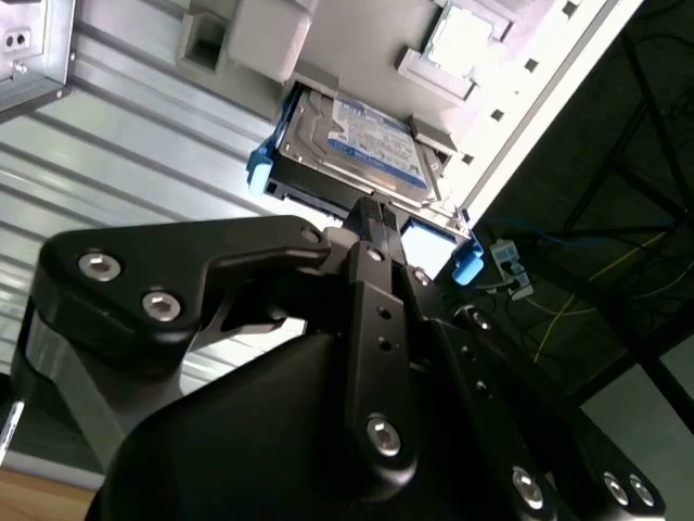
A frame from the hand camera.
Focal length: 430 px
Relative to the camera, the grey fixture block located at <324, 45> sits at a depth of 29.6 cm.
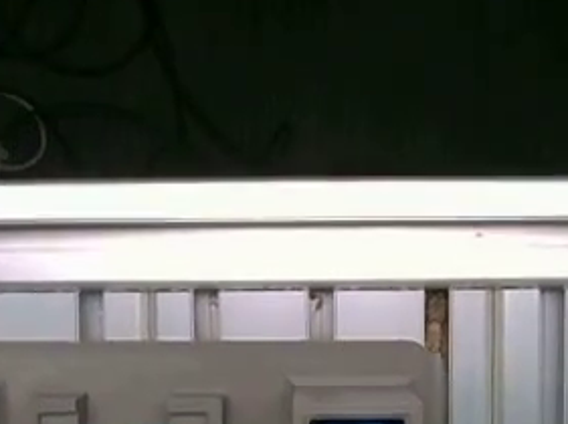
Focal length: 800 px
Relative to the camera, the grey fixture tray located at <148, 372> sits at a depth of 26.6 cm.
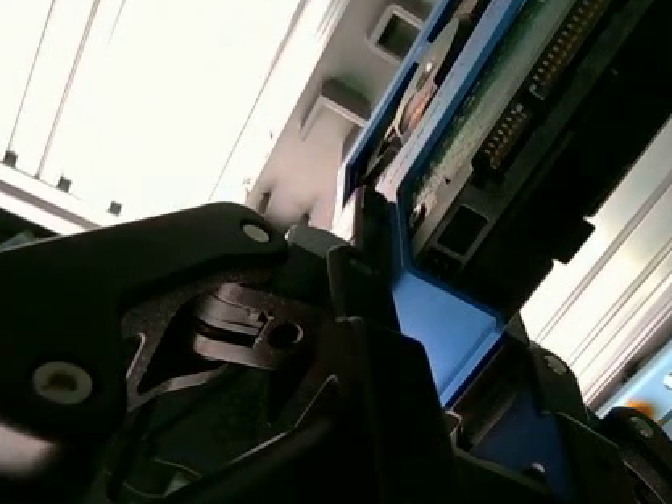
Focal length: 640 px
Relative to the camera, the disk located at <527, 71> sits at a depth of 12.0 cm.
